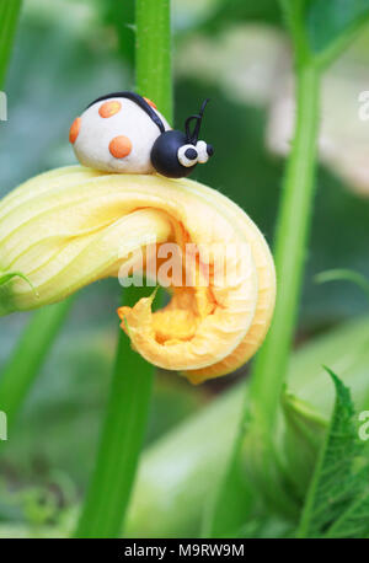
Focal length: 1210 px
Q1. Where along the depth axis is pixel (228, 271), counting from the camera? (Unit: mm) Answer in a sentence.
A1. Pixel (228, 271) sits 348 mm from the camera.

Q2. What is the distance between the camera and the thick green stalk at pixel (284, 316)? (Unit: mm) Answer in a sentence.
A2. Relative to the camera, the thick green stalk at pixel (284, 316) sits at a depth of 478 mm.

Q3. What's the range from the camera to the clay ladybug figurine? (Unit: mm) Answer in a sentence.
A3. From the lens, the clay ladybug figurine is about 351 mm away.

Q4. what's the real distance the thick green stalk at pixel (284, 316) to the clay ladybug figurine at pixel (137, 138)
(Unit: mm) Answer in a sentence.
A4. The thick green stalk at pixel (284, 316) and the clay ladybug figurine at pixel (137, 138) are 148 mm apart.

